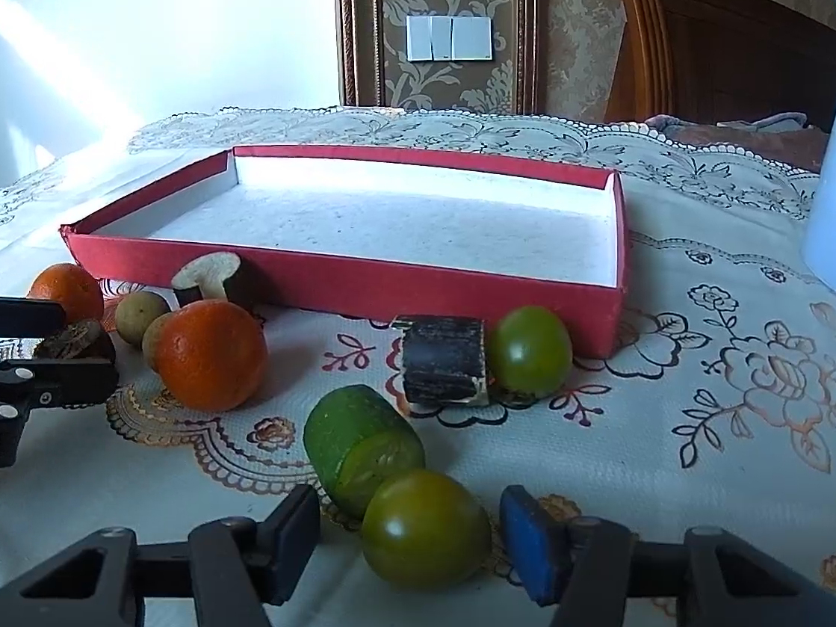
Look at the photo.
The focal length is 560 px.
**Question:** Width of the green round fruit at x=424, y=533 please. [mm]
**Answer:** Around 33 mm, I'd say.

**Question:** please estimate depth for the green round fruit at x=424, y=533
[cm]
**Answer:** Roughly 13.5 cm from the viewpoint.

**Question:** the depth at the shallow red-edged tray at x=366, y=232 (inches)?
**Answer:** It's roughly 13.5 in from the lens.

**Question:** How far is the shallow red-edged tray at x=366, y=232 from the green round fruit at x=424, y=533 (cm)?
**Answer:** approx 24.5 cm

